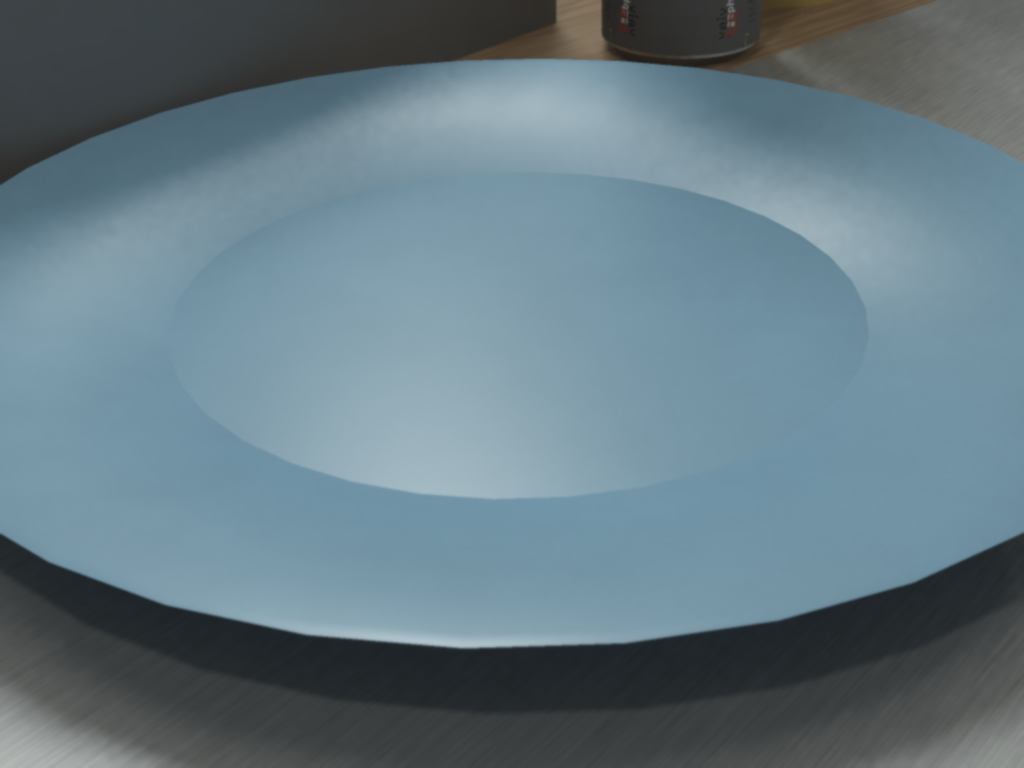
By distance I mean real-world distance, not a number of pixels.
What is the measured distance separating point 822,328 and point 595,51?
8.26 inches

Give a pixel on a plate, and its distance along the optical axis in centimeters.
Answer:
[514, 352], 32.1 centimeters

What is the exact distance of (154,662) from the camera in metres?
0.243

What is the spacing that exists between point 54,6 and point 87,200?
0.052 metres

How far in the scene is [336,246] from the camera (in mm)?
368

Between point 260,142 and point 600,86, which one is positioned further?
point 600,86

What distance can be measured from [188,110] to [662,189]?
132 mm

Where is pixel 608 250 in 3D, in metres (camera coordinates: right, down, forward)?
(0.023, -0.032, 0.363)

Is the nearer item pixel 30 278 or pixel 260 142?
pixel 30 278

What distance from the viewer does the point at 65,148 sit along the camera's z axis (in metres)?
0.398

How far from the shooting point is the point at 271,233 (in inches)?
14.77

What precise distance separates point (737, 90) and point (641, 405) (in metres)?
0.157

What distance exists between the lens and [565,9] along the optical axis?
1.807 ft

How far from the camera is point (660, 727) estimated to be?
228mm

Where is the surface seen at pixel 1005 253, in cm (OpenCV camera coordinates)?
(11.0, -2.9, 33.9)

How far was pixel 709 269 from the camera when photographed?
35.4 cm

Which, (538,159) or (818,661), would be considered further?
(538,159)

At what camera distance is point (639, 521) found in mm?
258
